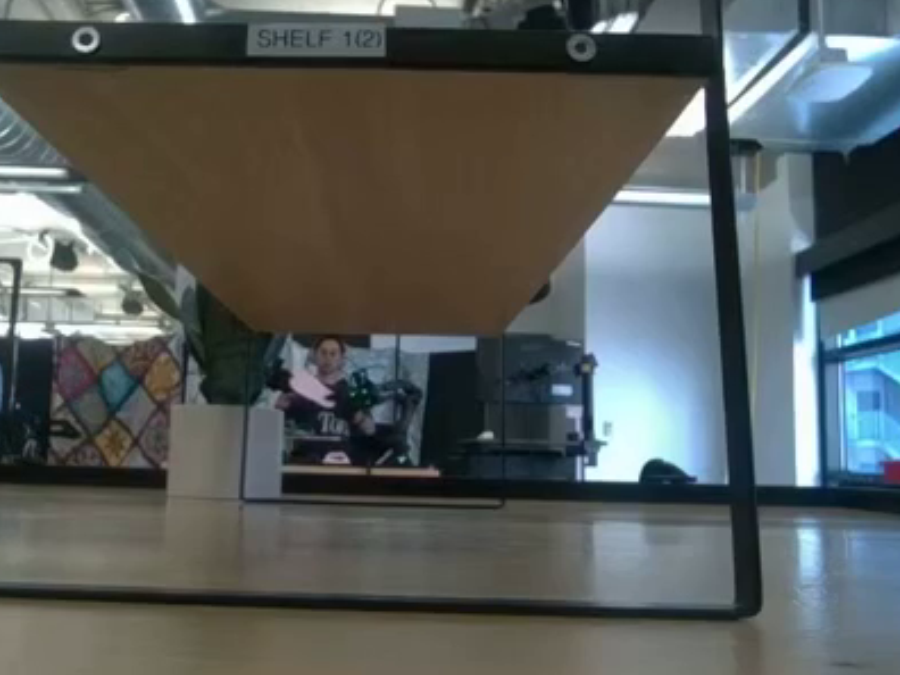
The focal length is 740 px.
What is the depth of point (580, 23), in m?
0.501
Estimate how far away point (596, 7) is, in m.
0.492
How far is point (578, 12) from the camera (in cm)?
49.4
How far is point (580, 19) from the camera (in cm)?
49.8
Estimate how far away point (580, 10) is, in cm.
49.3
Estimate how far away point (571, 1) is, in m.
0.487
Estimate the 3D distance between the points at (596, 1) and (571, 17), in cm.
1.8
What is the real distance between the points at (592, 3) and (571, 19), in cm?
1.6
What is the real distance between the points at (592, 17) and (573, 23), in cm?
1.2
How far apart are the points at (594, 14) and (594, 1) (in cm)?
1.0
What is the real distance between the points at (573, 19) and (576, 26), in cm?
0.6
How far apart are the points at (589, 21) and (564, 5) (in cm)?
2.8
